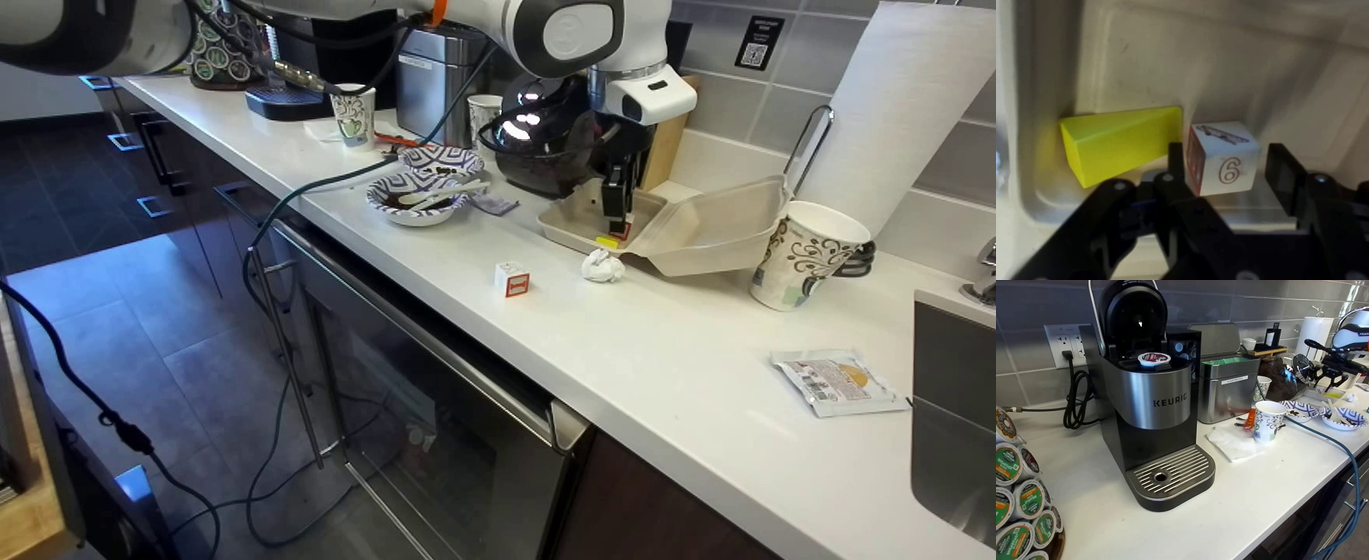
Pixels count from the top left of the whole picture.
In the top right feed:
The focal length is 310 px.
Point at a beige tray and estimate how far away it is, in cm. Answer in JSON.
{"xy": [1233, 62], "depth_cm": 16.7}
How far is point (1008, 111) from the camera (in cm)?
12.4
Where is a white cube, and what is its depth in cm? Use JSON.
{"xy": [1228, 160], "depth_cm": 15.7}
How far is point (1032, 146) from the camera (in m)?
0.140
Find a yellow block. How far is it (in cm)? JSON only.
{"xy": [1124, 140], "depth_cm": 15.6}
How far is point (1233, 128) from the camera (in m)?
0.173
